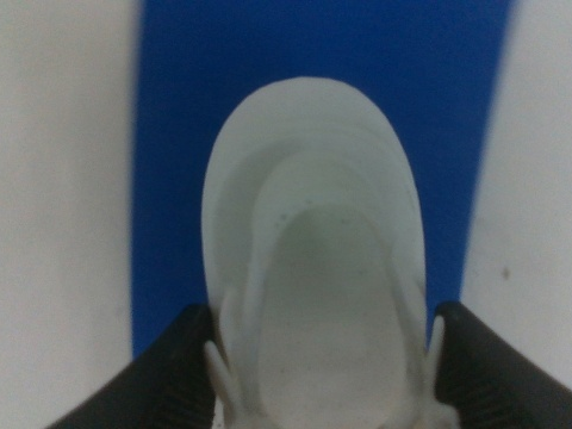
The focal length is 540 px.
[request] Estimate the distance between the camera and pixel (235,365).
A) 5.2 in
B) 1.7 in
C) 9.1 in
D) 3.0 in
[reply] A) 5.2 in
[request] What distance separates the shoe @ (310,179) from the camera?
A) 5.4 in
B) 0.7 in
C) 1.4 in
D) 2.8 in
[reply] A) 5.4 in
[request] So is pixel (149,93) further from the camera than 10 in, would you say?
A) No
B) Yes
[reply] A) No
[request] What's nearer the camera in this picture, pixel (371,372) or pixel (179,335)?
A) pixel (179,335)
B) pixel (371,372)
[reply] A) pixel (179,335)
[request] Would you say pixel (8,58) sits under 3 in away from the camera?
A) No
B) Yes
[reply] A) No
